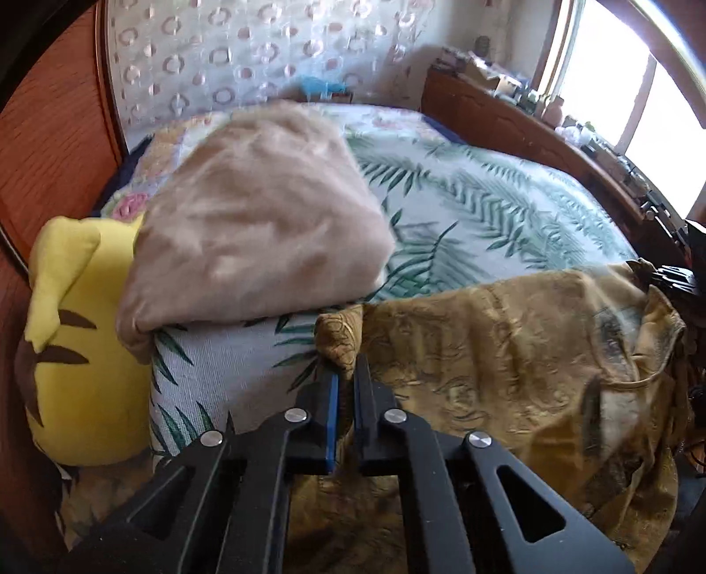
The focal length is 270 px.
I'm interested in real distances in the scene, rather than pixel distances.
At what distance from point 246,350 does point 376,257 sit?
8.6 cm

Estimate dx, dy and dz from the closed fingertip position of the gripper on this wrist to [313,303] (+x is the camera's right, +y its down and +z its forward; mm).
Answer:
(-17, -31, 13)

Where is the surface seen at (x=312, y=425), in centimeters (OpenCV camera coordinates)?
(-1.0, 3.8, 7.2)

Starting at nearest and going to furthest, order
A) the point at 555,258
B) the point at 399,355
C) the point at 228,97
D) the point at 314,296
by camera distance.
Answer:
the point at 399,355 → the point at 314,296 → the point at 555,258 → the point at 228,97

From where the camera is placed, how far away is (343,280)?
0.478 ft

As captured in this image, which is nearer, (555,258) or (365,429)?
(365,429)

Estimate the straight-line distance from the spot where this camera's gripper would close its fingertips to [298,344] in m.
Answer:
0.026

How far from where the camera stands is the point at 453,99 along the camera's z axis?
1.465 metres

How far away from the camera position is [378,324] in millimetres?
129

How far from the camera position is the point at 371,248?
5.98 inches

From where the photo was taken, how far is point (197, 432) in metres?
0.100

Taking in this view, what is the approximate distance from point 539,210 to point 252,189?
1.000 feet

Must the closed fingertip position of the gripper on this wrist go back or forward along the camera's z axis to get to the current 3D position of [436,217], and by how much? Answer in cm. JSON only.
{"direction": "forward", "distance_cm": 7.3}

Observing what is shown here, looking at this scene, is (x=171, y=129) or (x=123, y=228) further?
(x=171, y=129)

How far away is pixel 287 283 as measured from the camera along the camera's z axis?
0.137 metres

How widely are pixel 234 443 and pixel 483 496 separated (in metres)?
0.067

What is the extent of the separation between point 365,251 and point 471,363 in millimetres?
83

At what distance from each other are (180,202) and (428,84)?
2323 millimetres

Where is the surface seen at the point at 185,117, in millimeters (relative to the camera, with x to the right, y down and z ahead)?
(-1103, -1225, 1314)

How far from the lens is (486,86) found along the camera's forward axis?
1169 millimetres

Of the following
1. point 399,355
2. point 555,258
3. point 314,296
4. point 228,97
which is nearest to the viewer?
point 399,355

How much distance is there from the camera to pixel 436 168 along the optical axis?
25.2 centimetres

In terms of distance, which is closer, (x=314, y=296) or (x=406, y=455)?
(x=406, y=455)

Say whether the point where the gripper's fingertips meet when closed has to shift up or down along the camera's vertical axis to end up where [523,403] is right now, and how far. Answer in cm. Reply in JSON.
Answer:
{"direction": "down", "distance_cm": 2.3}

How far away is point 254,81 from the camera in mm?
1313

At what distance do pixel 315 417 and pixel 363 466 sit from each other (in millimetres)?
21

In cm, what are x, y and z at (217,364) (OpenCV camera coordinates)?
(-6.3, 3.3, 12.0)
